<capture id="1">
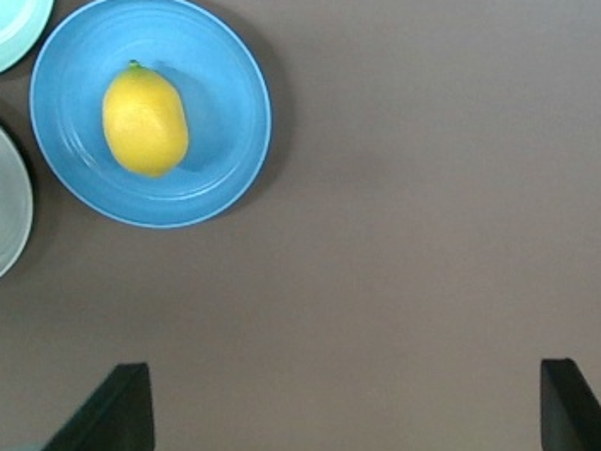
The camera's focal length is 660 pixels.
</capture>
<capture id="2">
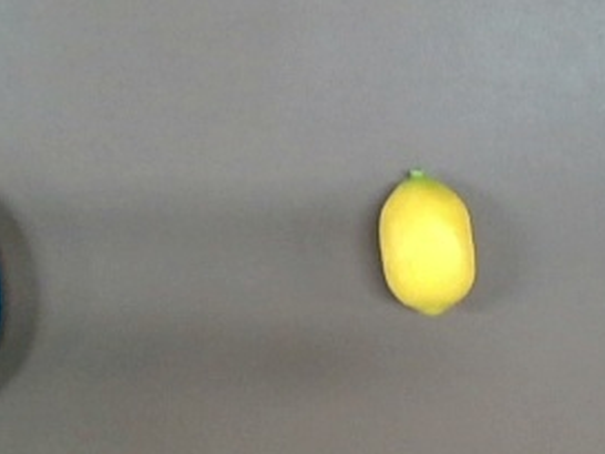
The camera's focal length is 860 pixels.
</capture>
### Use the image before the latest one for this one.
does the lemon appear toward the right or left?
left

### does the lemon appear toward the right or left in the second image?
right

